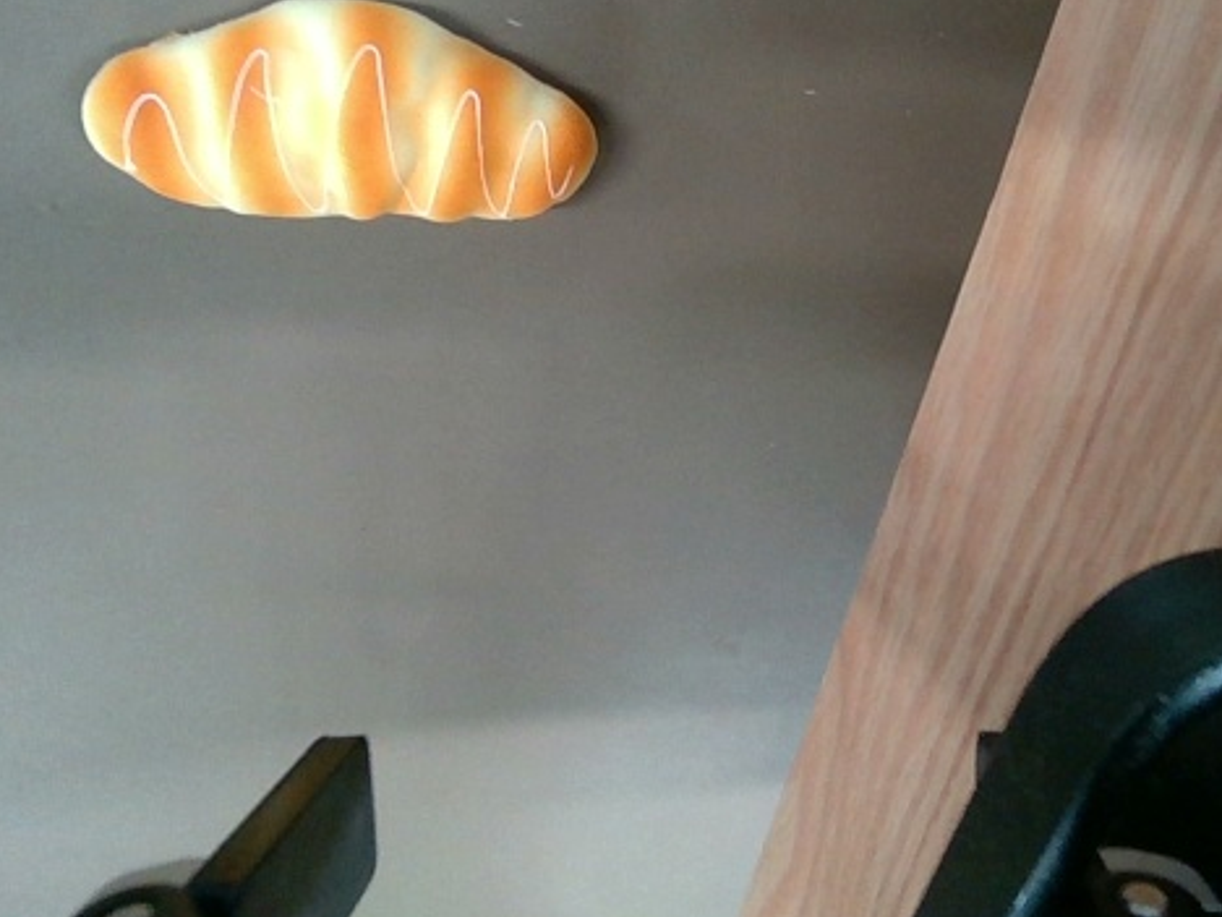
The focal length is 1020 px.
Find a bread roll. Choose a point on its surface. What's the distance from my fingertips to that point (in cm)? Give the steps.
Where the fingertips would meet: pixel (664, 700), depth ≈ 16.3 cm
Bread roll: pixel (338, 108), depth ≈ 26.8 cm
Forward = object depth - fingertip depth = 26.8 - 16.3 = 10.5 cm
Right of the fingertips ≈ -9.5 cm
Down from the fingertips ≈ -12.4 cm
Straight-line distance = sqrt(forward^2 + right^2 + down^2) = sqrt(10.5^2 + (-9.5)^2 + (-12.4)^2) = 18.8 cm
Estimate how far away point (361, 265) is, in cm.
32.9
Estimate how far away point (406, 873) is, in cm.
47.8
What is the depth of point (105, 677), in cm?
38.3
